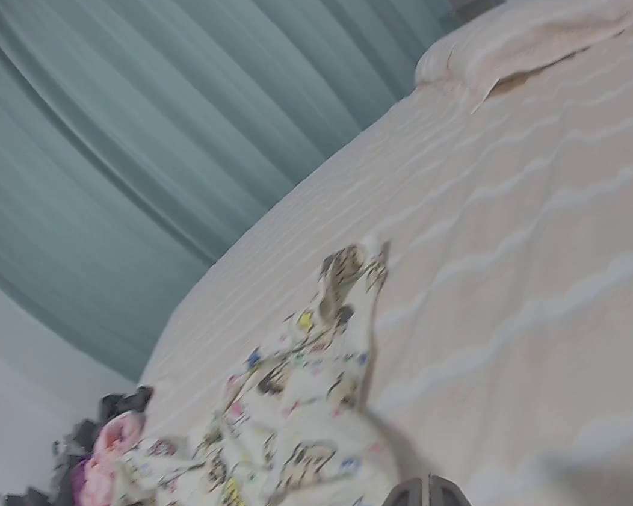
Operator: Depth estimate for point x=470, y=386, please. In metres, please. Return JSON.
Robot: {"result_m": 0.142}
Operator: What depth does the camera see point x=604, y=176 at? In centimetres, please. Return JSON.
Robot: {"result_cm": 16.5}
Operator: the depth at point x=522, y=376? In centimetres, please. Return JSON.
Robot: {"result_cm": 12.2}
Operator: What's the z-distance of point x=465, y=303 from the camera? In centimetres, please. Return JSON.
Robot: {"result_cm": 18.8}
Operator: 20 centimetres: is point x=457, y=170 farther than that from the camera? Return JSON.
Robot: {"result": true}
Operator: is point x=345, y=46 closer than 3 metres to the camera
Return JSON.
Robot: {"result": true}
